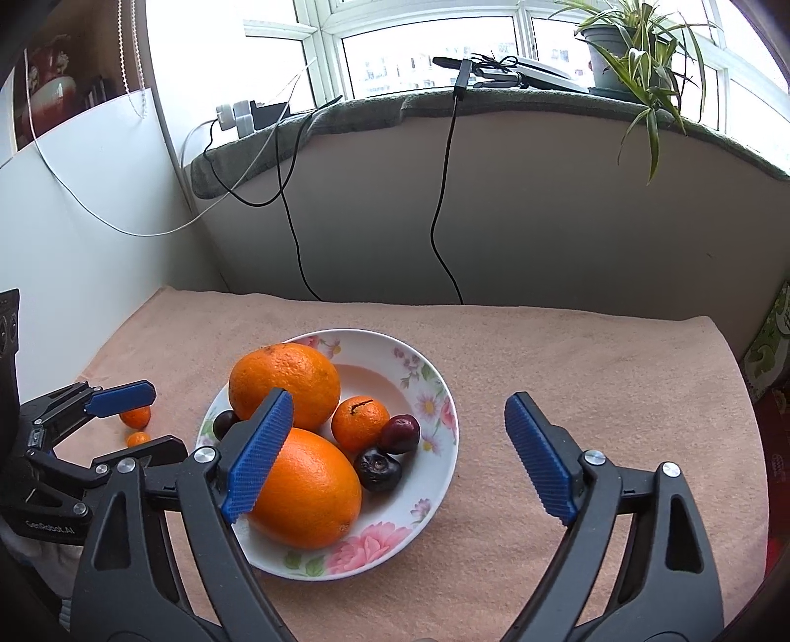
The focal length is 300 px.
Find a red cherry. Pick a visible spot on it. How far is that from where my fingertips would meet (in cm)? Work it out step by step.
Where the fingertips would meet: pixel (399, 395), depth ≈ 12.9 cm
Red cherry: pixel (401, 433), depth ≈ 15.4 cm
Forward = object depth − fingertip depth = 15.4 − 12.9 = 2.5 cm
Right of the fingertips ≈ 0.2 cm
Down from the fingertips ≈ 2.9 cm
Distance = √(forward² + right² + down²) = √(2.5² + 0.2² + 2.9²) = 3.8 cm
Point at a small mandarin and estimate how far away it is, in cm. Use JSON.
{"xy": [360, 423], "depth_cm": 16.5}
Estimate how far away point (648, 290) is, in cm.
33.1
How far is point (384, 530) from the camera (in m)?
0.124
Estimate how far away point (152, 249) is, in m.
0.419
